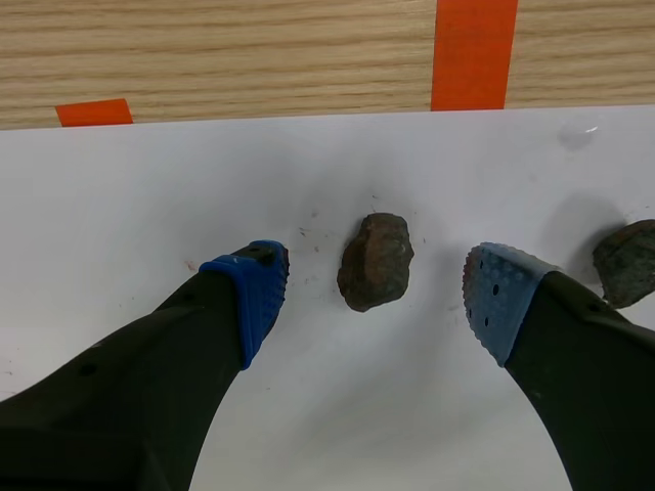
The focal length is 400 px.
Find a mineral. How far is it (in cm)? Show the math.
Pixel: (376, 261)
Opposite edges: (366, 310), (385, 213)
Size in the image = sqrt((385 - 366)^2 + (310 - 213)^2) = 99 px
True size: about 2.9 cm
Depth = focal length * true size / size in the image = 400 * 2.9 / 99 = 11.7 cm
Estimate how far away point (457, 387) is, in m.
0.154
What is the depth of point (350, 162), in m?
0.118
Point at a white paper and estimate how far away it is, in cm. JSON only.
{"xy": [307, 174], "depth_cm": 12.0}
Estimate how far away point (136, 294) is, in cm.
13.5
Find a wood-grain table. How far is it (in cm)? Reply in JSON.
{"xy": [256, 51], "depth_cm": 10.6}
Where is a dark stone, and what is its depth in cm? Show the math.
Pixel: (626, 262)
Opposite edges: (623, 227), (623, 307)
Size in the image = 307 - 227 = 80 px
True size: about 2.4 cm
Depth = focal length * true size / size in the image = 400 * 2.4 / 80 = 12.0 cm
